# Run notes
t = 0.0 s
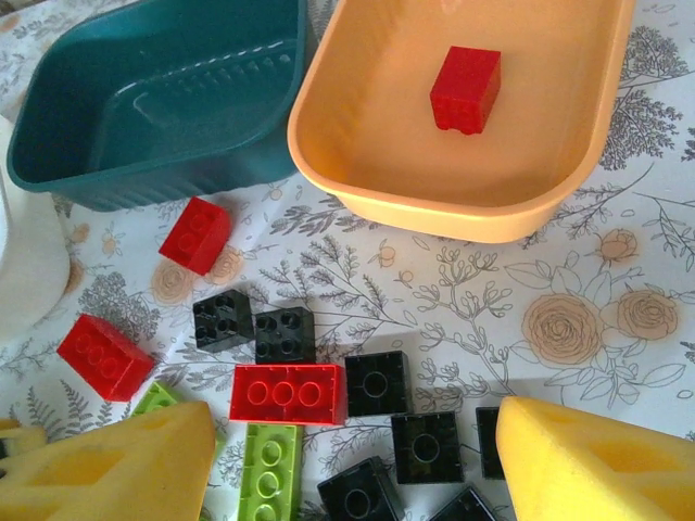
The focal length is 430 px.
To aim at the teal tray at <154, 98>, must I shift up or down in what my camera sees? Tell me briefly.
Up, toward the teal tray at <154, 98>.
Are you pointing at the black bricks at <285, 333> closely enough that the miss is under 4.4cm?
no
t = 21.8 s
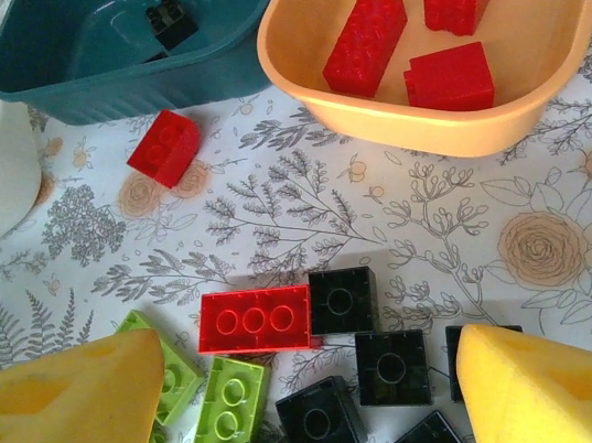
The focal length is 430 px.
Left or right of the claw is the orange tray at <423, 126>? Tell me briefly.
The orange tray at <423, 126>? right.
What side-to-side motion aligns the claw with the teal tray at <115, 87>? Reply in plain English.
12.8cm to the left to line up with the teal tray at <115, 87>.
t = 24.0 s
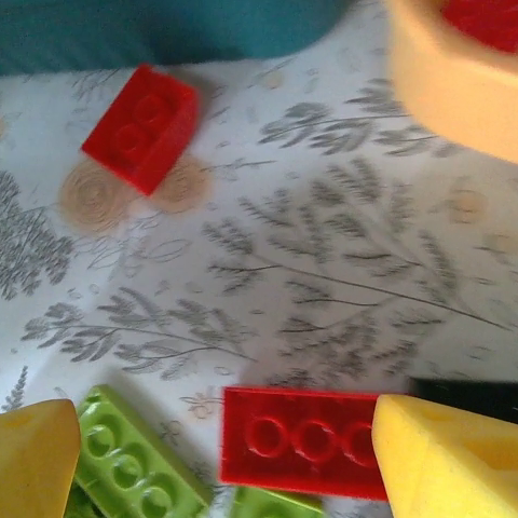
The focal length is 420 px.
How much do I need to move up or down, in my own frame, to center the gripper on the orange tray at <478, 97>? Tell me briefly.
It's 6.3cm up.
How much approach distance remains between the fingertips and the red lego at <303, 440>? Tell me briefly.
3.2cm or so.
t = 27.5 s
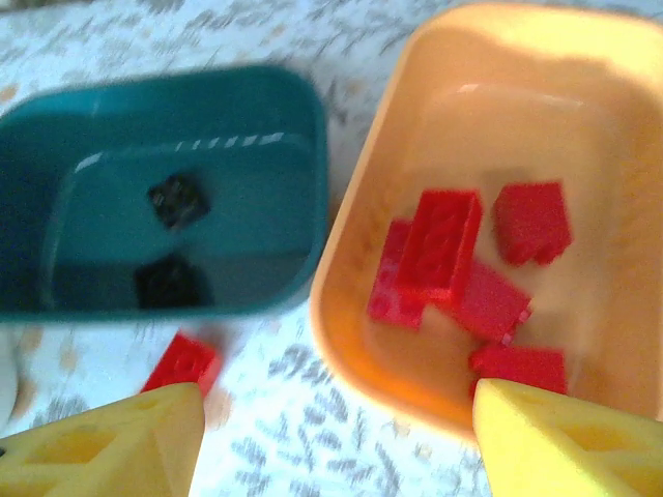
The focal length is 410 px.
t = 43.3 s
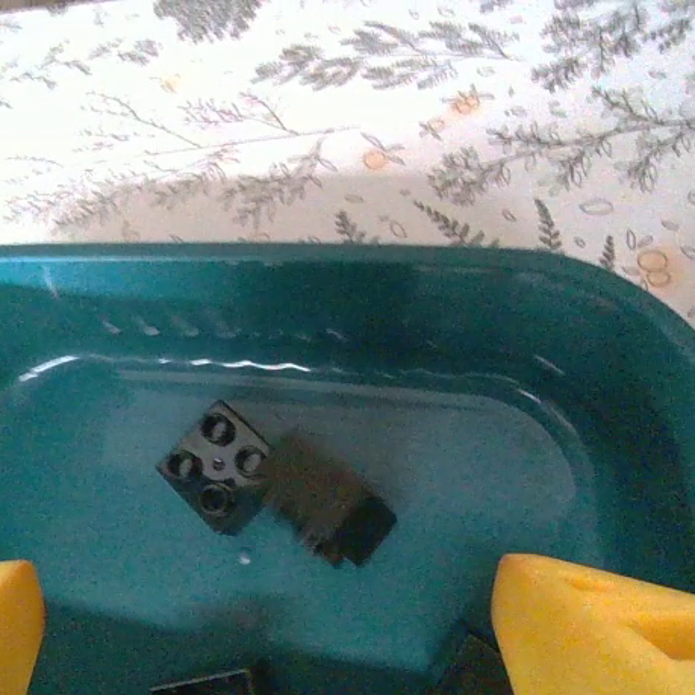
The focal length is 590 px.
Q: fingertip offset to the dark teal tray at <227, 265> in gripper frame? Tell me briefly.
Approximately 0.9cm to the left, 2.7cm up and 9.1cm forward.
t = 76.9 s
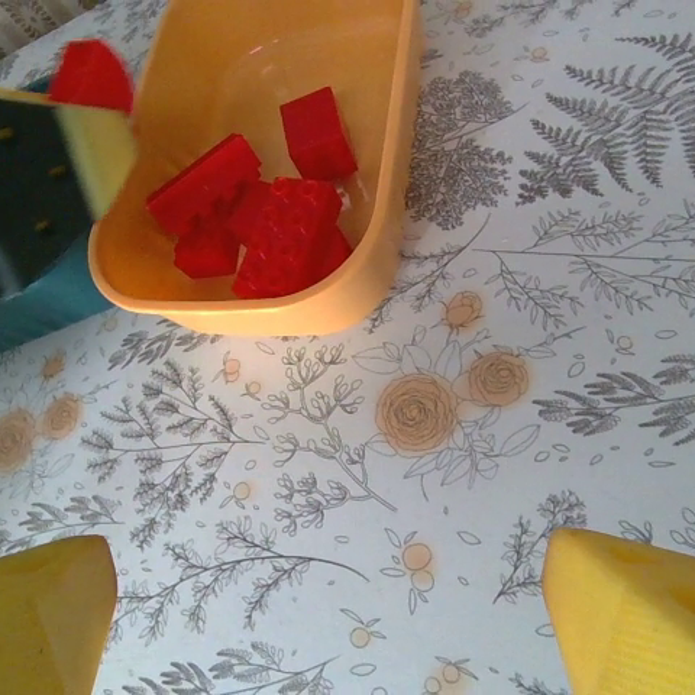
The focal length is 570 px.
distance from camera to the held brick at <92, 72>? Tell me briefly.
About 18.7cm.
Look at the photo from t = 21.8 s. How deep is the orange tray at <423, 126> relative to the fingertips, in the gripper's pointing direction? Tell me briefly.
Roughly 12.3cm.
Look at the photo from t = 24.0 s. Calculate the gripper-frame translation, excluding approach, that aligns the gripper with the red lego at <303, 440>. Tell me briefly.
You'd go 2.7cm to the right and 4.3cm down.
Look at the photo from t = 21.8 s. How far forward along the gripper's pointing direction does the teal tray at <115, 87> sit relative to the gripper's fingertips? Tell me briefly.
About 22.1cm.
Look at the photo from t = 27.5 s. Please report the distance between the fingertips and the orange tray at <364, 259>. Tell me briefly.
Something like 16.6cm.
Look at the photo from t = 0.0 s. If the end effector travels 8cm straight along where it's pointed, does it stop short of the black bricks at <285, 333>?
yes
